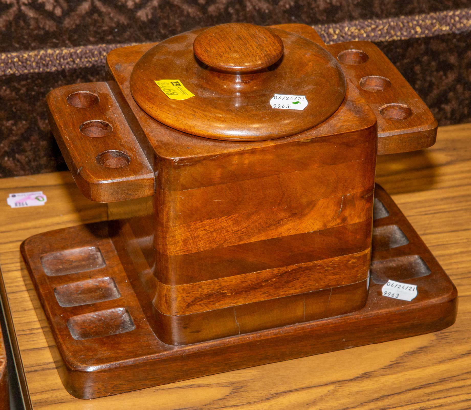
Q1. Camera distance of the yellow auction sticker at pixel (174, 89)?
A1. 25.1 inches.

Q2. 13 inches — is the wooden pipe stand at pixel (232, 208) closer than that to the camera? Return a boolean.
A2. False

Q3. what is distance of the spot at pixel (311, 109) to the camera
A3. 24.7 inches.

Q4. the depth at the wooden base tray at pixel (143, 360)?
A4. 26.4 inches.

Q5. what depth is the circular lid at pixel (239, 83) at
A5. 25.1 inches.

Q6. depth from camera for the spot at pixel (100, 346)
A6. 26.6 inches.

